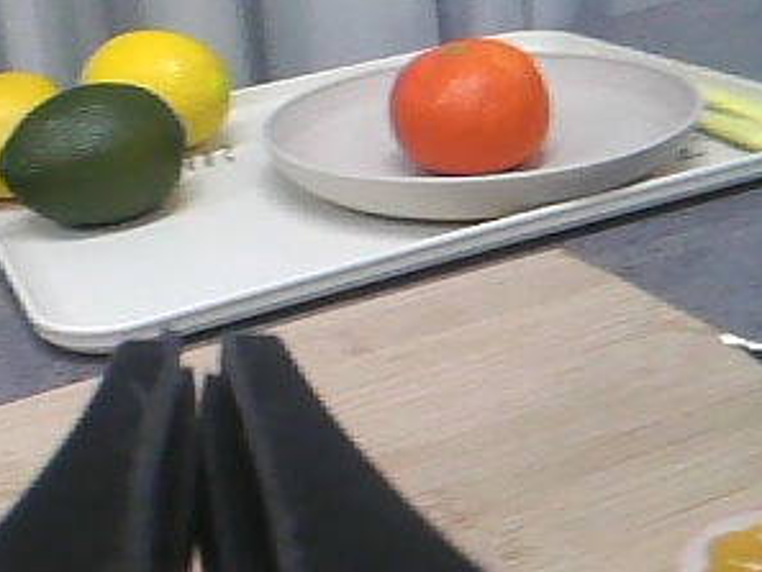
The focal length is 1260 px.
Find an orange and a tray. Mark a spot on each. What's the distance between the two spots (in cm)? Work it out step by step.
Orange: pixel (470, 98), depth ≈ 53.7 cm
Tray: pixel (237, 247), depth ≈ 53.3 cm
Offset in the image plane ≈ 11.7 cm
Depth offset = 53.7 - 53.3 = 0.4 cm
Straight-line distance = sqrt(offset in the image plane^2 + depth offset^2) = sqrt(11.7^2 + 0.4^2) = 11.7 cm
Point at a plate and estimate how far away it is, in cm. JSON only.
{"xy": [619, 111], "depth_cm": 61.5}
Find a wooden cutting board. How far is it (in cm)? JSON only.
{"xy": [563, 419], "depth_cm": 35.3}
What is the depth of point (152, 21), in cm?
75.1
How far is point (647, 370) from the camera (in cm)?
37.3
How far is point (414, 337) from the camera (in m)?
0.411
